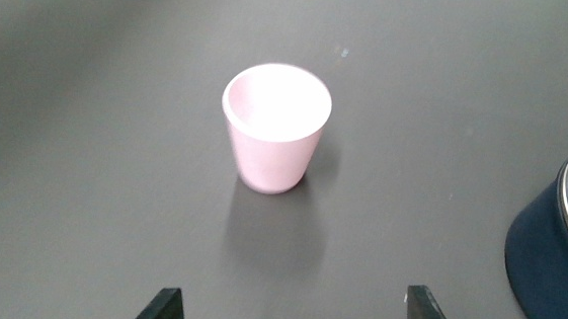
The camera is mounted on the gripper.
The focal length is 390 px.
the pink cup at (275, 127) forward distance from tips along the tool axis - 16.8 cm
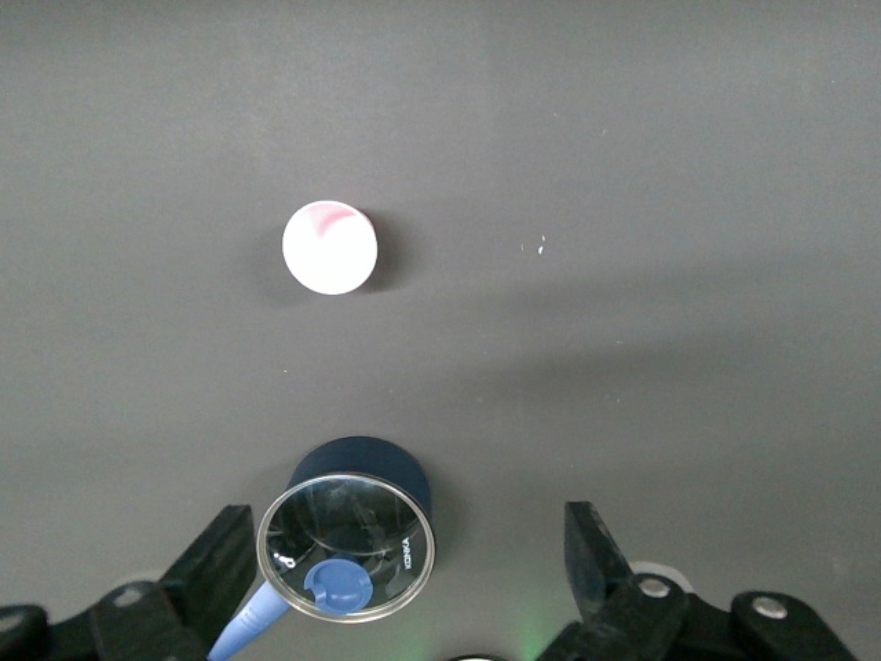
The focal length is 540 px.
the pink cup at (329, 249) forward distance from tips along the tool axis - 29.5 cm
